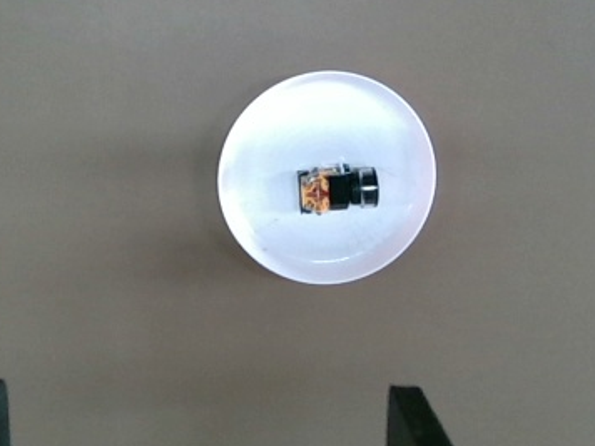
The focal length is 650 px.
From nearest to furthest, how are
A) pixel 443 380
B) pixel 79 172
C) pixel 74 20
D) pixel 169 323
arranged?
pixel 74 20, pixel 79 172, pixel 169 323, pixel 443 380

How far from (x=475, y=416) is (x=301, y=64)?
0.372 m

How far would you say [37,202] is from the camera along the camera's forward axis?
55.1 cm

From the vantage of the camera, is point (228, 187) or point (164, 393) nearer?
point (228, 187)

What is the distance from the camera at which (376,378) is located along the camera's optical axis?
0.625 metres

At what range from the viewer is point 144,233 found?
1.862ft

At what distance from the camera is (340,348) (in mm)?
613

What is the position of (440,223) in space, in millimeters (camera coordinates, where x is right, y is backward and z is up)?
(126, -591, 1)

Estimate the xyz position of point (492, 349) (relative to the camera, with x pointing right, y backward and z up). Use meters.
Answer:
(0.179, -0.628, -0.117)

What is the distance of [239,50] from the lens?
0.533 metres

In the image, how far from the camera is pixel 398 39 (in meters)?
0.543

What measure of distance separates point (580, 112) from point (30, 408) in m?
0.565

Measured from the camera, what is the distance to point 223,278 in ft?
1.920

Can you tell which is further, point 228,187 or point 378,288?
point 378,288

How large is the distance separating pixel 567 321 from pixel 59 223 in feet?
1.549

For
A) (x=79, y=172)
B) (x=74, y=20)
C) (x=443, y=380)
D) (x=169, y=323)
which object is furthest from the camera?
(x=443, y=380)

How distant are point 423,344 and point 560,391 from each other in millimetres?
142

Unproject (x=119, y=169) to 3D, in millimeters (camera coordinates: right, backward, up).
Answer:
(-155, -550, 46)

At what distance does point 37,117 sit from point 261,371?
30.5cm

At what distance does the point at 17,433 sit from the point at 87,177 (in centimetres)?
25.8

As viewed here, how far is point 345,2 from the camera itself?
53.1 centimetres

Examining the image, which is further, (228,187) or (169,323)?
(169,323)

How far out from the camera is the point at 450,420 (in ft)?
2.110
